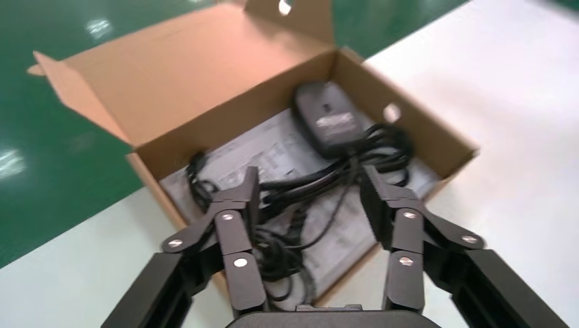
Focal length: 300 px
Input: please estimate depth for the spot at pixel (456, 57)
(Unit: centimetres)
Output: 43
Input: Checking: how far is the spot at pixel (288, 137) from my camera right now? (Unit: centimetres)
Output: 30
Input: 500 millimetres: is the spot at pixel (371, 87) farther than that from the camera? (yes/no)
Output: No
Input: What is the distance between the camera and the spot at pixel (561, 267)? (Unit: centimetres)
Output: 26
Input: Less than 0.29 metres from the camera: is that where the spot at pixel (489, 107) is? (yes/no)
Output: No
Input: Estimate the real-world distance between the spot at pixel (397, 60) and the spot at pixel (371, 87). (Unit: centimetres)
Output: 14
